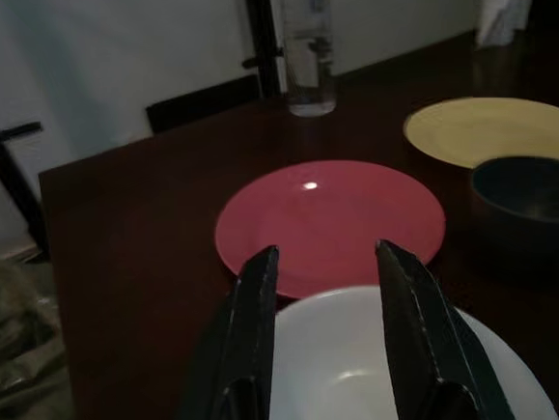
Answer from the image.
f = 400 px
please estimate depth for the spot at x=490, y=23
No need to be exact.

About 76 cm.

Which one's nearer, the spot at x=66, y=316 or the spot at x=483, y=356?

It looks like the spot at x=483, y=356 is nearer.

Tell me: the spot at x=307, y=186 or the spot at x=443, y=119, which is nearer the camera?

The spot at x=307, y=186 is closer to the camera.

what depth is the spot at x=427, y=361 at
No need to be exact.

Its depth is about 7 cm.

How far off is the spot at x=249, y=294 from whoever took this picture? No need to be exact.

The spot at x=249, y=294 sits about 8 cm away.

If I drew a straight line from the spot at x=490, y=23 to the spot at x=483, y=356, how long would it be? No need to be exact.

About 89 cm apart.

